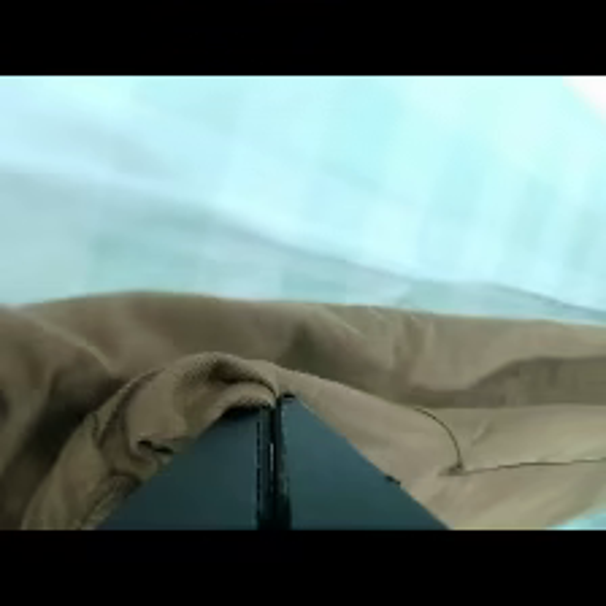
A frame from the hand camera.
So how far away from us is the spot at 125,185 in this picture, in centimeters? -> 19.7 cm.
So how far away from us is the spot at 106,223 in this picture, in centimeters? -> 19.7 cm.
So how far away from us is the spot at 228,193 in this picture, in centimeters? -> 22.4 cm.
